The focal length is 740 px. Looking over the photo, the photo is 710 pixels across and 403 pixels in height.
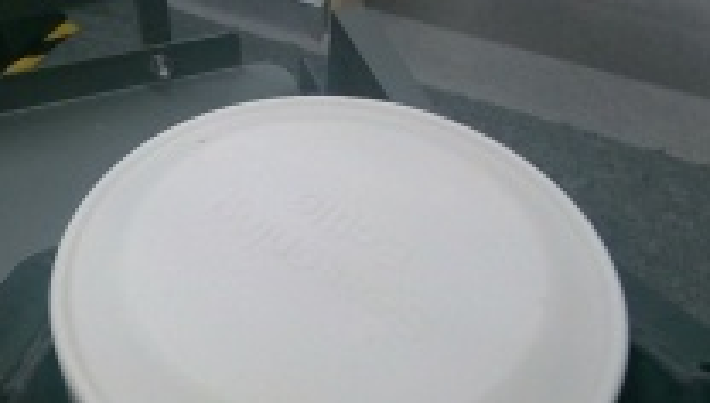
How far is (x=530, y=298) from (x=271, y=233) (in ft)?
0.08

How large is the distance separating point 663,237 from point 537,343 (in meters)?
1.38

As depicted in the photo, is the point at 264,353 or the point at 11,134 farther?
the point at 11,134

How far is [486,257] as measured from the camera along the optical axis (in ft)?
0.24

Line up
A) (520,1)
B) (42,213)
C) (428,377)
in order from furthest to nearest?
(520,1) → (42,213) → (428,377)

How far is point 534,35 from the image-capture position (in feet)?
5.77

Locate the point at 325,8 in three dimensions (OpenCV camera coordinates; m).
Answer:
(-0.070, -0.423, 1.669)

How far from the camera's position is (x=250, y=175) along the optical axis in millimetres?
80

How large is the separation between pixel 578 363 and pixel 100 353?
0.04 m

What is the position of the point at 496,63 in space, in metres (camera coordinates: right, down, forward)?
(0.296, -0.295, 1.682)

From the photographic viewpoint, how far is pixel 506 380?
0.210ft

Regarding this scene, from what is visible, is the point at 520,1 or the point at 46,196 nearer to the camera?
the point at 46,196

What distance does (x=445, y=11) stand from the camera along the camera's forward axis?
1811 millimetres

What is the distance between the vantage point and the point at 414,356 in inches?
2.55

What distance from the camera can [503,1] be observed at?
6.109 feet

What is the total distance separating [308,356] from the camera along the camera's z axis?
0.06 m

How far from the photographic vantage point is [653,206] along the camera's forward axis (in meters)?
1.40

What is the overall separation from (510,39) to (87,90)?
1.52 meters

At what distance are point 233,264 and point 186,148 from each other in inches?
0.74

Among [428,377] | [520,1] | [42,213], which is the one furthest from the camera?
[520,1]

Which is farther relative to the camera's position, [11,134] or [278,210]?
[11,134]

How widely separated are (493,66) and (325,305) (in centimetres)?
165.2

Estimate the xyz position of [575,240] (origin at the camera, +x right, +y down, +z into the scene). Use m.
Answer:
(0.021, 0.004, 0.078)
